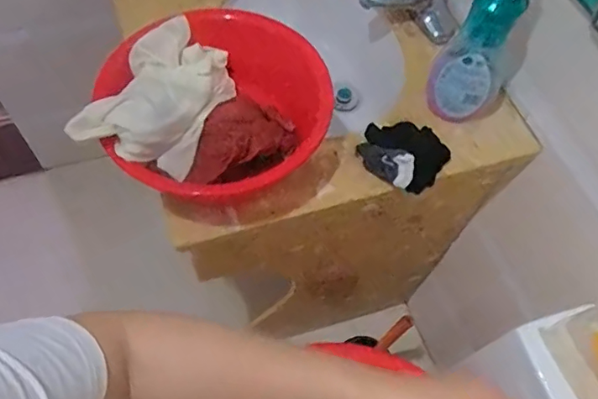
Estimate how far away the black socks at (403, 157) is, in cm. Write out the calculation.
Endpoints: (366, 129), (442, 169)
Real size ≈ 12.7 cm
Size in the image = √((442 − 366)² + (169 − 129)²) = 86 px
Focal length ≈ 530 px
Distance from the camera = focal length × real size ÷ size in the image = 530 × 12.7 ÷ 86 = 78.3 cm
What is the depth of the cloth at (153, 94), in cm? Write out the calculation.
Endpoints: (184, 15), (77, 141)
Real size ≈ 22.4 cm
Size in the image = √((184 − 77)² + (141 − 15)²) = 165 px
Distance from the camera = focal length × real size ÷ size in the image = 530 × 22.4 ÷ 165 = 72.0 cm
